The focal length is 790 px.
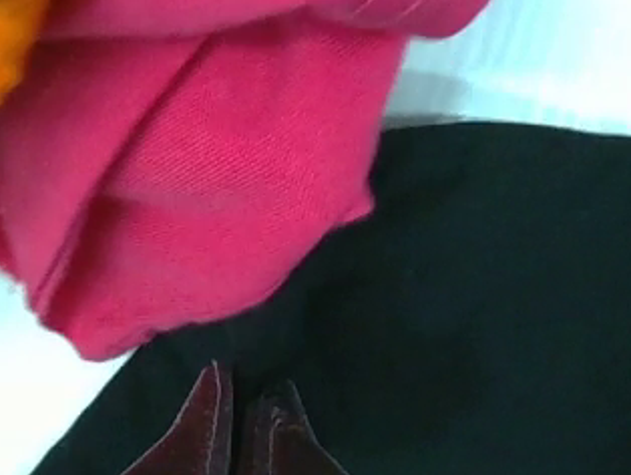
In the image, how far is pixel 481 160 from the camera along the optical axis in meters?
0.167

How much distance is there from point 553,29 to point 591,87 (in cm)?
1.4

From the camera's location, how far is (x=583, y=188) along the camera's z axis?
0.534 ft

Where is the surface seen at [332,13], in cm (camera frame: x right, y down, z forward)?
(0.2, -2.6, 9.4)

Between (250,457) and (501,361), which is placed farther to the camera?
(501,361)

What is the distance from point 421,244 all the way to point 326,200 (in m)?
0.056

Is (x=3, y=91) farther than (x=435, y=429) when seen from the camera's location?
No

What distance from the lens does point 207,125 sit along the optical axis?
12.0cm

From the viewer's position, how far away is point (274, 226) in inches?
4.95

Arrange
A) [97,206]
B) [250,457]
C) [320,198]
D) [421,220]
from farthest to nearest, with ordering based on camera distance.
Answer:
[421,220] → [97,206] → [320,198] → [250,457]

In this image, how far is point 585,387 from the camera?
168mm

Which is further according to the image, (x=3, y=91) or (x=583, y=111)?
(x=583, y=111)

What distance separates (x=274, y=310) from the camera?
180 mm

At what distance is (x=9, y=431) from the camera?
20.7cm

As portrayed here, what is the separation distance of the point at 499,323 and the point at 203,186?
0.256ft

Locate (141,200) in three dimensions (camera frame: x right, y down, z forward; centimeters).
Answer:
(-3.0, -0.6, 13.8)

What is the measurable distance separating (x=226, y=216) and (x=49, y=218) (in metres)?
0.036

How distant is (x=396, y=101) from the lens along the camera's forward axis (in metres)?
0.171

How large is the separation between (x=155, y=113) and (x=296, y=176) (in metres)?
0.024

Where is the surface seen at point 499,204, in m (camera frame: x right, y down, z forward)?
(0.038, -0.007, 0.167)

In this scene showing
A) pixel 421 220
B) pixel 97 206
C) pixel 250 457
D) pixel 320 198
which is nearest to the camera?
pixel 250 457

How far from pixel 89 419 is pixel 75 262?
5.5 centimetres

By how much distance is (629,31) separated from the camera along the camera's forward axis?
0.158 meters
